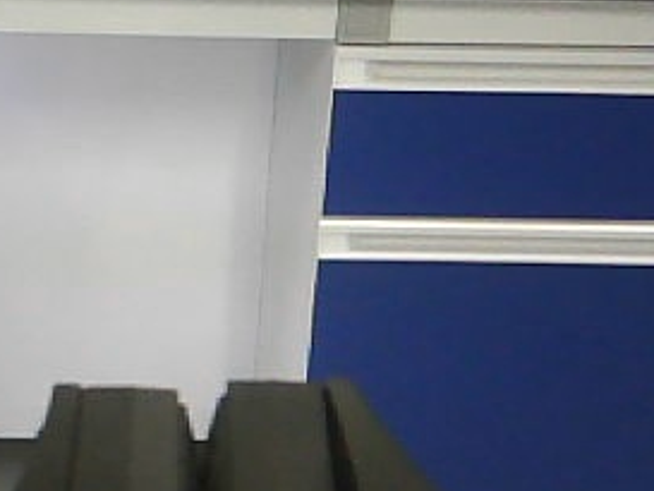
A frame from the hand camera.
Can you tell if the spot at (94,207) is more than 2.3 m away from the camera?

No

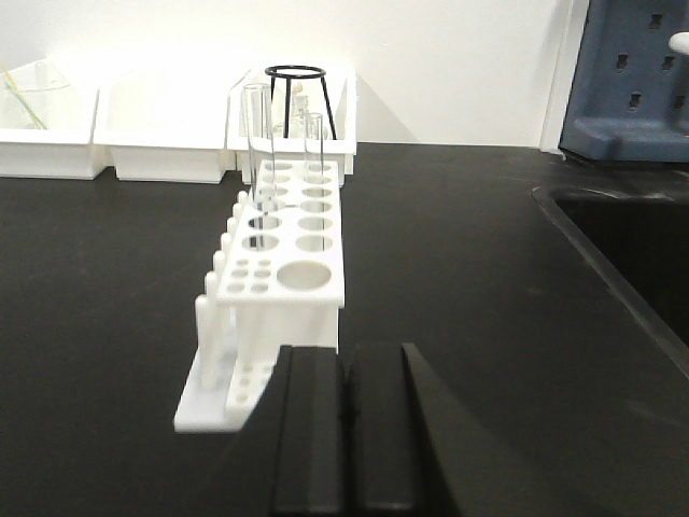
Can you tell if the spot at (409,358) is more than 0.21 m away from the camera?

No

